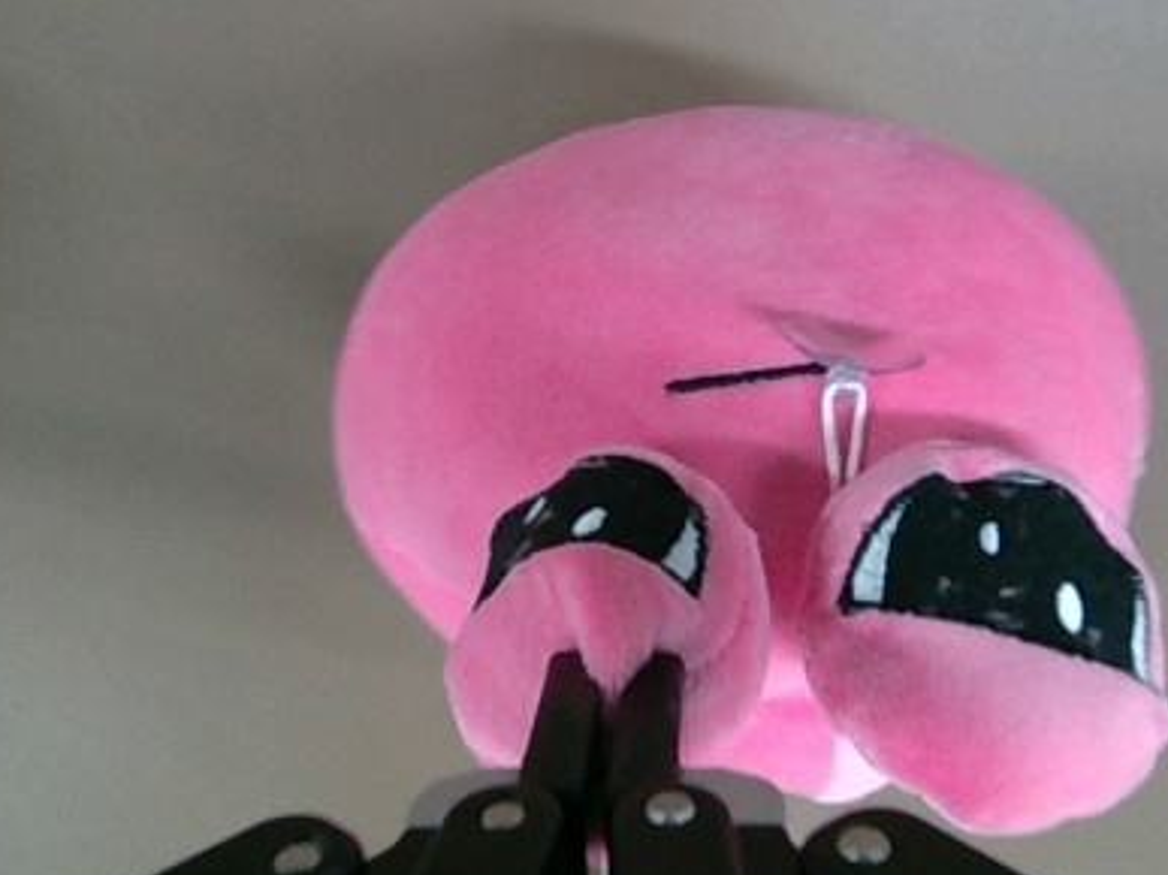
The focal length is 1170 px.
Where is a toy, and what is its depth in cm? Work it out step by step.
Position in the image: (762, 393)
Endpoints: (335, 393), (1130, 503)
Size in the image = √((1130 - 335)² + (503 - 393)²) = 803 px
Physical size ≈ 15.9 cm
Distance = focal length · physical size / size in the image = 1170 · 15.9 / 803 = 23.2 cm
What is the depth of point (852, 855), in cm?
10.8
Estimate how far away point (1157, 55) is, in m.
0.425
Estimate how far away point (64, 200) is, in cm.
47.2
